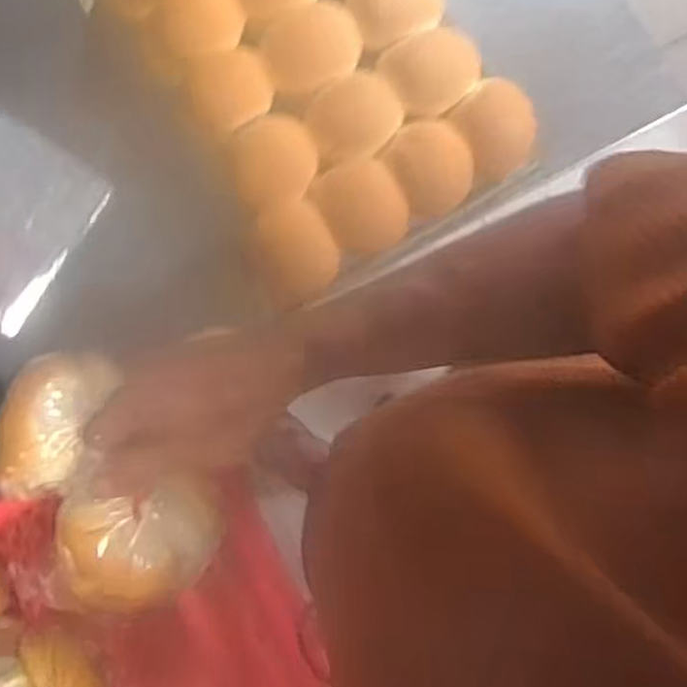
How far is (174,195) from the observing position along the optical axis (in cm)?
75.7

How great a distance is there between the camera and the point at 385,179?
2.365ft

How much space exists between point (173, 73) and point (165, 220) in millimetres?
150

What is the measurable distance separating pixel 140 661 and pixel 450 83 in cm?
77.1

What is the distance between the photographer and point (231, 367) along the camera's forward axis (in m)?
0.46

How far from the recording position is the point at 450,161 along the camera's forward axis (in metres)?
0.71

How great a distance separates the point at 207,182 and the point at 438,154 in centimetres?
22.6

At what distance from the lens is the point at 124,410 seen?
0.46 meters

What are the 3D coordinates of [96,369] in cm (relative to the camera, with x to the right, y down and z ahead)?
(-18.3, 1.6, 55.9)

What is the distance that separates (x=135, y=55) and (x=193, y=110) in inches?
3.33

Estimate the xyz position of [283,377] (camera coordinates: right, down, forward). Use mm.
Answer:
(-38, 17, 462)

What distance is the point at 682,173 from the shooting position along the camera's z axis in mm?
324

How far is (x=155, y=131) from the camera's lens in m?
0.74

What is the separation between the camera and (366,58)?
73.5cm

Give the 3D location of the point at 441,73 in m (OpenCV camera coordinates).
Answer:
(0.090, -0.257, 0.714)

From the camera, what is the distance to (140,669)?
100.4cm
